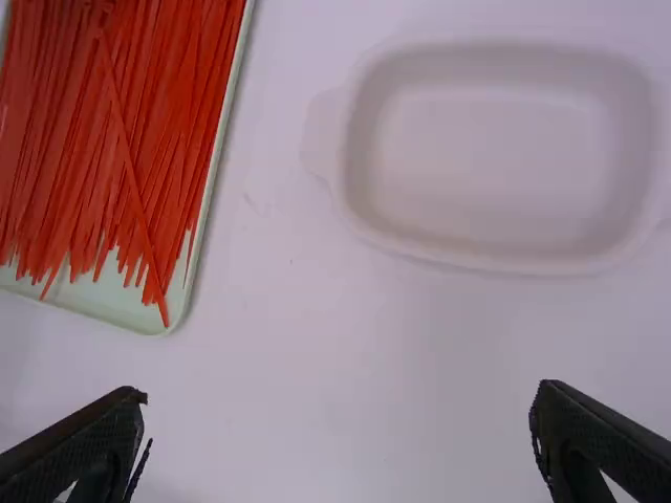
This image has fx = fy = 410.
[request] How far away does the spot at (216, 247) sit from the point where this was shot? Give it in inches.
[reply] 13.3
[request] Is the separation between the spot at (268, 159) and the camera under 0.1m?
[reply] no
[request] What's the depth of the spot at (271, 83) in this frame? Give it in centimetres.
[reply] 33.2
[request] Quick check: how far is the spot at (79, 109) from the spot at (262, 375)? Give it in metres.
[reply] 0.291
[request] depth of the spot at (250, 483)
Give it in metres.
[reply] 0.321
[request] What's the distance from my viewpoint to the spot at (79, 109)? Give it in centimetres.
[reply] 36.9
